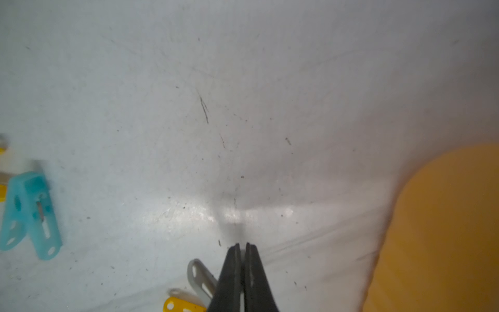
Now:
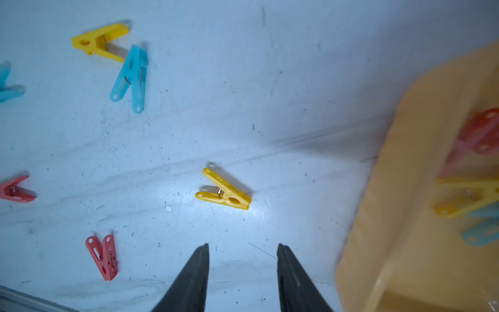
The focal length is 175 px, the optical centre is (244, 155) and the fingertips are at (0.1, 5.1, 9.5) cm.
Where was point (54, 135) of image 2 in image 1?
out of view
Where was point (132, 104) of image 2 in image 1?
[38, 250]
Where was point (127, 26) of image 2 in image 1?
[2, 143]
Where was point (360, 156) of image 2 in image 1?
[356, 254]
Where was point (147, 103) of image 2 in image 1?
[64, 236]
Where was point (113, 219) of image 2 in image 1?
out of view
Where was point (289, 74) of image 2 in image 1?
[255, 177]
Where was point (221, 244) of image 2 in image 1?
out of view
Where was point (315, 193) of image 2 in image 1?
[309, 299]
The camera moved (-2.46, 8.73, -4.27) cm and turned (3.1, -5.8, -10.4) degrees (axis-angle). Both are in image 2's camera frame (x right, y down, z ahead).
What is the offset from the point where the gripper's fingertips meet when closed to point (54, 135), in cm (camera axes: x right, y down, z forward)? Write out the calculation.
Same point in image 1: out of view, so can't triangulate
Depth ≈ 20.2 cm
Right of the camera = (x − centre x) × depth ÷ focal length = (54 − 244) × 20.2 ÷ 175 = -21.9 cm
Down from the camera = (y − centre y) × depth ÷ focal length = (135 − 155) × 20.2 ÷ 175 = -2.3 cm
Offset = (right, down, depth) − fingertips = (-21.9, -2.3, 20.2) − (0.1, 5.1, 9.5) = (-22.0, -7.4, 10.7) cm
Would closing now pinch that exact spot? no
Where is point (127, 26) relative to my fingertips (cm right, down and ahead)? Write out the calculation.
Same point in image 1: (2, 143)
Lens distortion: small, but non-square pixels can throw off triangulation
Depth ≈ 16.5 cm
Right of the camera ≈ -11.0 cm
Down from the camera ≈ -11.4 cm
Offset = (right, down, depth) − fingertips = (-11.0, -11.4, 16.5) − (0.1, 5.1, 9.5) = (-11.1, -16.5, 7.0) cm
Would closing now pinch that exact spot? no
